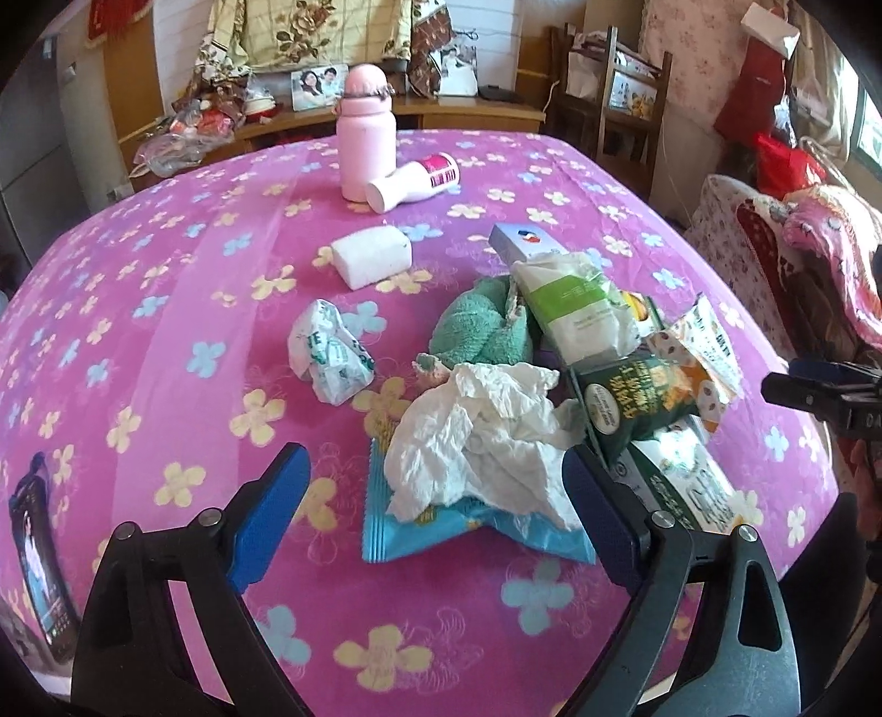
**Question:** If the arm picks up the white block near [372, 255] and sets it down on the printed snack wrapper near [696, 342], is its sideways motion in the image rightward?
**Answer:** yes

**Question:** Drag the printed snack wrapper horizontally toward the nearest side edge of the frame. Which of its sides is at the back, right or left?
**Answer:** left

